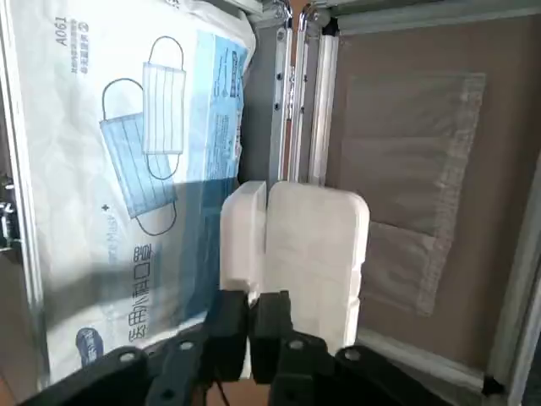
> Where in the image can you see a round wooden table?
No round wooden table in view, so I can't say.
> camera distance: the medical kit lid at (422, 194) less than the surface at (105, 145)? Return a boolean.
False
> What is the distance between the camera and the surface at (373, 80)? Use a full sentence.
Along the camera's viewing axis, the surface at (373, 80) is 9.0 inches out.
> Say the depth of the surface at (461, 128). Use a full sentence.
The distance between the lens and the surface at (461, 128) is 7.7 inches.
